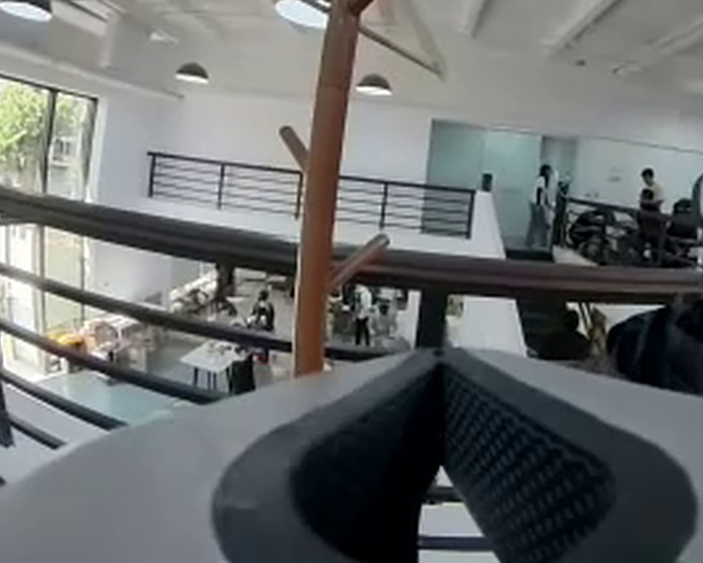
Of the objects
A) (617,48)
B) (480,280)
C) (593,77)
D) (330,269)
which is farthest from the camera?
(593,77)

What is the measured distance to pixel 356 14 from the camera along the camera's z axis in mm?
327

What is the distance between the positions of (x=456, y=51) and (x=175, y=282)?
6956 mm

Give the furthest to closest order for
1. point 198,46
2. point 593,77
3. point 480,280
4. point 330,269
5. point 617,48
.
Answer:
point 198,46 → point 593,77 → point 617,48 → point 480,280 → point 330,269

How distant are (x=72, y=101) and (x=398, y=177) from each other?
557.4cm

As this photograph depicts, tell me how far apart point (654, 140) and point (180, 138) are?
8568 mm

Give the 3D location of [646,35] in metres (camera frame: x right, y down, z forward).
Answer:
(4.081, -3.221, 3.810)

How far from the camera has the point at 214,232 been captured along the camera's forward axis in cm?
90.5

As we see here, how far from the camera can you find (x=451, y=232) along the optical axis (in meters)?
6.623

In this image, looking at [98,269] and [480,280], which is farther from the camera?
[98,269]

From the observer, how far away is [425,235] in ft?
21.361

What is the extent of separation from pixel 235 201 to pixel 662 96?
7886 millimetres

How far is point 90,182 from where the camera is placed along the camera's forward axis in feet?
20.551

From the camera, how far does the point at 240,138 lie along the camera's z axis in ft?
21.949

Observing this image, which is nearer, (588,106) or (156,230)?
(156,230)

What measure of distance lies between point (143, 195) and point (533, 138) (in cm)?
716.1

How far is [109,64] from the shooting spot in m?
3.796

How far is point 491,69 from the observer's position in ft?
18.109

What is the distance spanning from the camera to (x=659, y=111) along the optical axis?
5.151 meters

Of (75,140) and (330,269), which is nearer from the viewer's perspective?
(330,269)

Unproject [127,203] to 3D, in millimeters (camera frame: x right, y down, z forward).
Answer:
(-4075, -1197, 6913)

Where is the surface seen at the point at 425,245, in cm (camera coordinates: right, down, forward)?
(116.4, -54.3, 632.5)

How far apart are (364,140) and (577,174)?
12.246ft
